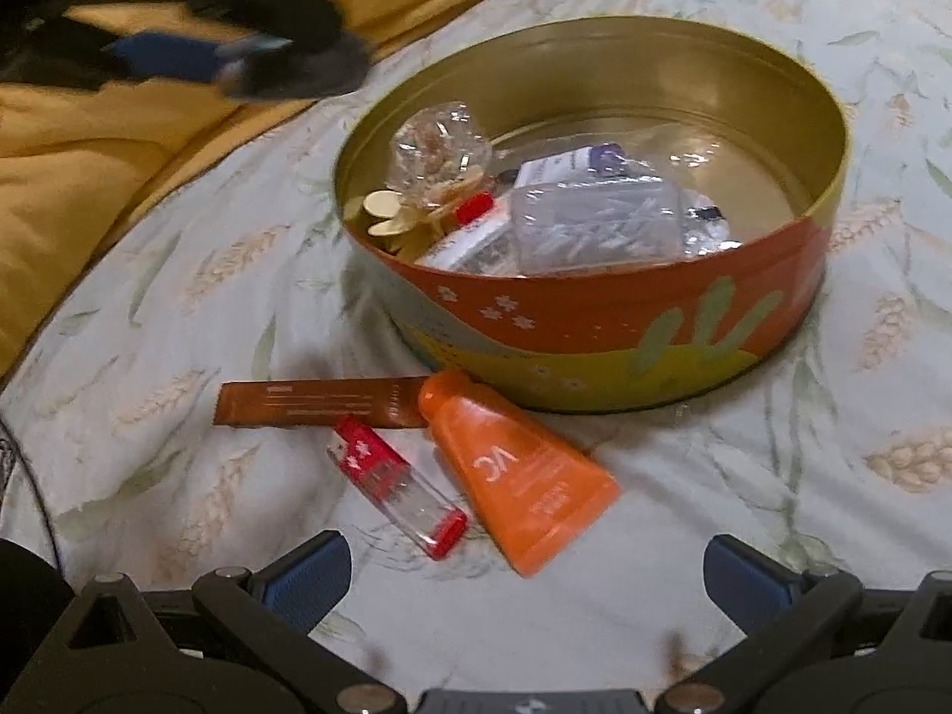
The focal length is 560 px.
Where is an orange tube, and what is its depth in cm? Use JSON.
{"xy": [536, 492], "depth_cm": 22.2}
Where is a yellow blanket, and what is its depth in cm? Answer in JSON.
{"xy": [96, 175], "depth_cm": 36.3}
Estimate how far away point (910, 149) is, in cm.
29.6
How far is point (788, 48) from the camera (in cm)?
39.5
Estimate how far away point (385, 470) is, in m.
0.24
